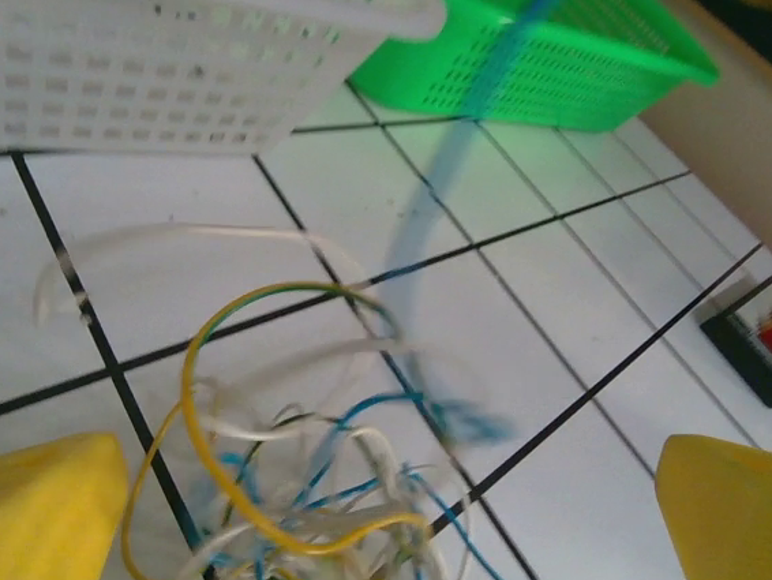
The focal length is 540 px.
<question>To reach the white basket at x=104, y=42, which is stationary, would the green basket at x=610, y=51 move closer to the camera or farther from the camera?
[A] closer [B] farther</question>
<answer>[A] closer</answer>
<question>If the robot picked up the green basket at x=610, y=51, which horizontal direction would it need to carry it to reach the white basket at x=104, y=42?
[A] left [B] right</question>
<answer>[A] left</answer>
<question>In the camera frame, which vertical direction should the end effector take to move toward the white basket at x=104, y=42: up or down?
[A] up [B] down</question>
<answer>[A] up</answer>
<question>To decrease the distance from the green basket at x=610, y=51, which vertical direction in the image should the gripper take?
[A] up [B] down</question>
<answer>[A] up</answer>
